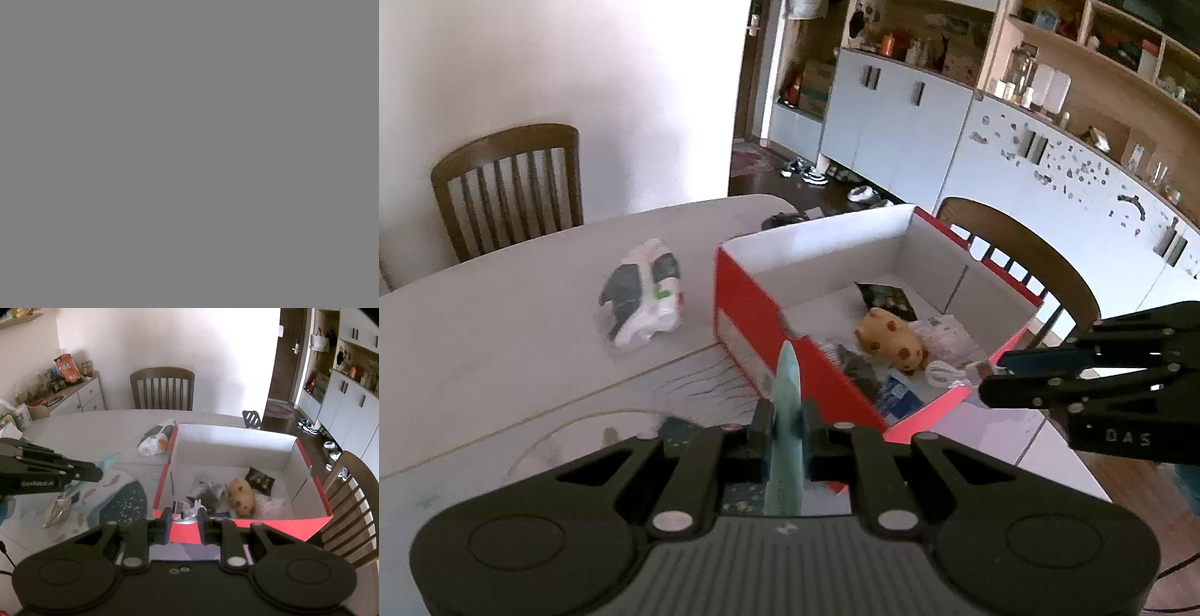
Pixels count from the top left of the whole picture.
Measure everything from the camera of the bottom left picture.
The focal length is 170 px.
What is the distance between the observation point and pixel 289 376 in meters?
2.267

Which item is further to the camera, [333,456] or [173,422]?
[333,456]

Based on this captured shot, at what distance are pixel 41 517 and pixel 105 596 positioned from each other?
43.1 centimetres

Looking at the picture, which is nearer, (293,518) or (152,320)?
(293,518)

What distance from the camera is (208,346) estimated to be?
37.32 inches

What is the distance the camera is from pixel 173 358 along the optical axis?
1031 mm

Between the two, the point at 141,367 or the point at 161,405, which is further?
the point at 161,405

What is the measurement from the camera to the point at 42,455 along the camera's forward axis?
162 mm

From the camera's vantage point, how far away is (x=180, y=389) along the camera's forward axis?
3.766 ft

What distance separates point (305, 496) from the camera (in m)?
0.287

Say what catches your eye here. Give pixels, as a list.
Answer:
- red box (284, 527)

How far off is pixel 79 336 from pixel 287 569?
1553 mm

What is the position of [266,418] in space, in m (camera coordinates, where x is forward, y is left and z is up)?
(2.164, -1.116, 0.704)

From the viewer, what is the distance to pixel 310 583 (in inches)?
1.48

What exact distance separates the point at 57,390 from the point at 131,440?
961 mm

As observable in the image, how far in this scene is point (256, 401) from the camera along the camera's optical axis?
1.197 m

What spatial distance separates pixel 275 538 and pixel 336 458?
7.491 ft

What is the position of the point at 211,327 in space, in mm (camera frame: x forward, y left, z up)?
(844, -173, 909)
